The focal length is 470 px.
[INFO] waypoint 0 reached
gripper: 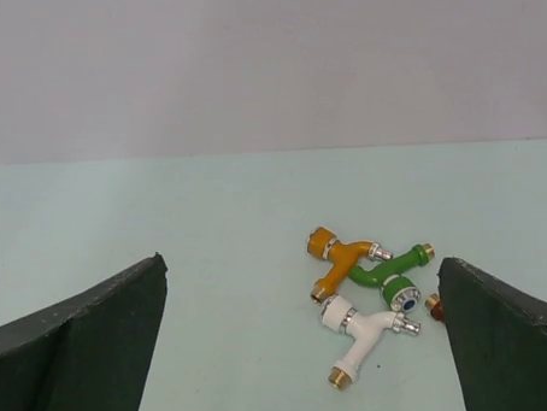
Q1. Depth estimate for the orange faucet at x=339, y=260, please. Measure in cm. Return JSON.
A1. {"value_cm": 58.4}

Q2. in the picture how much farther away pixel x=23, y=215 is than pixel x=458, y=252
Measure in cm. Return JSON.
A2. {"value_cm": 23.0}

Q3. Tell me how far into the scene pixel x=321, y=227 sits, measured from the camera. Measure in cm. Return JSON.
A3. {"value_cm": 61.8}

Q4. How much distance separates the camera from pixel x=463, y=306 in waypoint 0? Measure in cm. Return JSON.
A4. {"value_cm": 12.4}

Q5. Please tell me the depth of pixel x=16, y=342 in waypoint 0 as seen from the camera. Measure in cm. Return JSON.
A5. {"value_cm": 8.5}

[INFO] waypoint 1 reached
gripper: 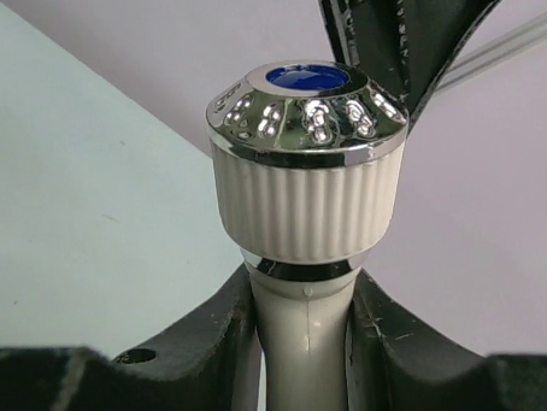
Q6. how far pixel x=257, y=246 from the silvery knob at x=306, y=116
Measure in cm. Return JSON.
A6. {"value_cm": 2.9}

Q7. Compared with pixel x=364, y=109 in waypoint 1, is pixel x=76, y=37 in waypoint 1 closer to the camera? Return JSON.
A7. {"value": false}

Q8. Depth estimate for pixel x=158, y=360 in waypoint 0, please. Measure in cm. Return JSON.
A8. {"value_cm": 56.1}

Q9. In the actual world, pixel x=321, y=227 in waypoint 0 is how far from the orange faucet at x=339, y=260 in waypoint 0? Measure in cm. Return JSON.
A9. {"value_cm": 5.6}

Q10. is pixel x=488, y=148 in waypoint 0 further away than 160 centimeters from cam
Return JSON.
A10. {"value": false}

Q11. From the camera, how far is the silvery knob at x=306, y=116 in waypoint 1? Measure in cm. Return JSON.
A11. {"value_cm": 8.8}

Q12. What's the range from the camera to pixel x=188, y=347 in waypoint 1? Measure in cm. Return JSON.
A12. {"value_cm": 8.1}

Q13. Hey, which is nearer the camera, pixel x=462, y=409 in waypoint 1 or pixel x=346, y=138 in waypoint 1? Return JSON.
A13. {"value": "pixel x=462, y=409 in waypoint 1"}

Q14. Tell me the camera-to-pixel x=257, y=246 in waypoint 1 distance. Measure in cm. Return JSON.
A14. {"value_cm": 10.0}

